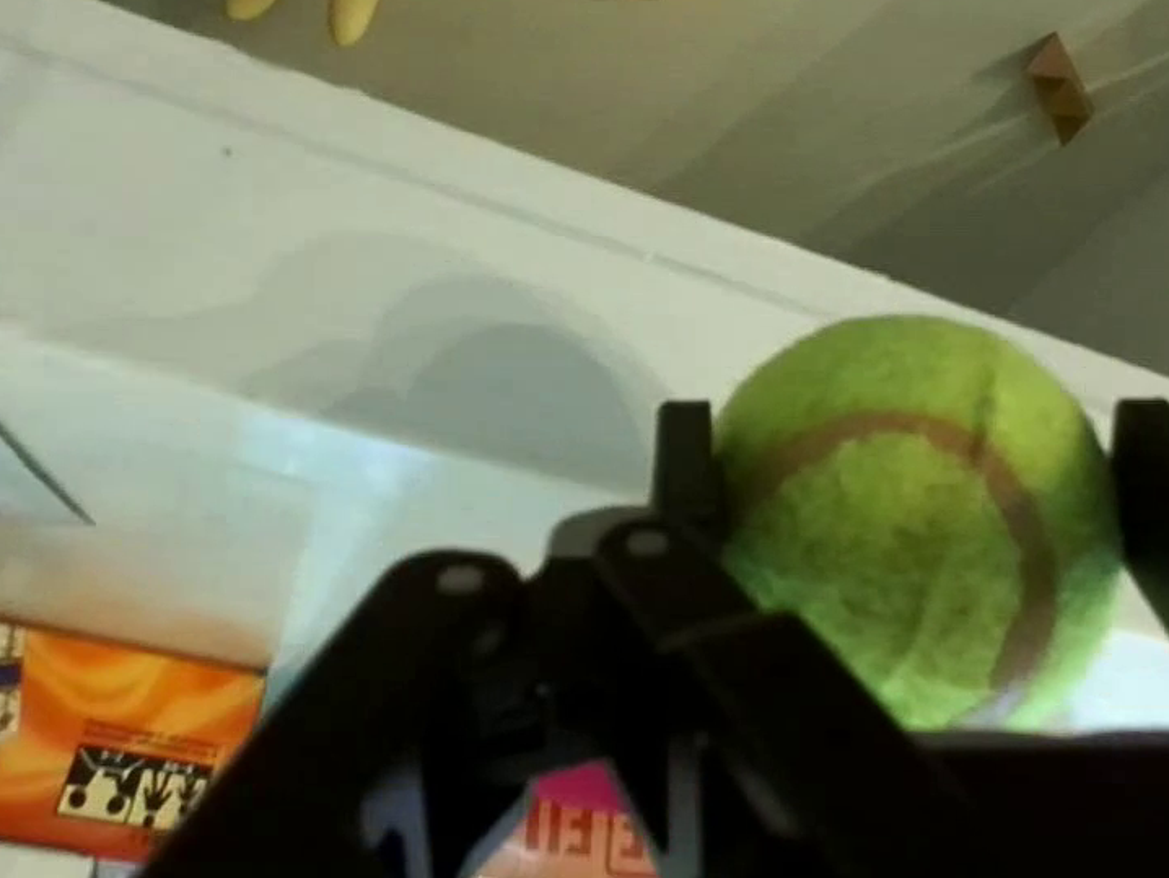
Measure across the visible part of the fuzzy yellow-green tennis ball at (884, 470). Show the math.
True span ≈ 5.7 cm
Endpoints: (759, 366), (1098, 650)
Span in the image = √((1098 - 759)² + (650 - 366)²) = 442 px
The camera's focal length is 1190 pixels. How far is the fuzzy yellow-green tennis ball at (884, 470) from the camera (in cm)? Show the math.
Depth = focal length · true span / span in the image = 1190 · 5.7 / 442 = 15.3 cm
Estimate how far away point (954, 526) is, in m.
0.14
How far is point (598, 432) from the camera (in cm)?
24.2
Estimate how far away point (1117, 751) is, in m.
0.10
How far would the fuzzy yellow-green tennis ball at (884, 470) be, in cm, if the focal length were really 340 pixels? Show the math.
Depth = focal length · true span / span in the image = 340 · 5.7 / 442 = 4.4 cm
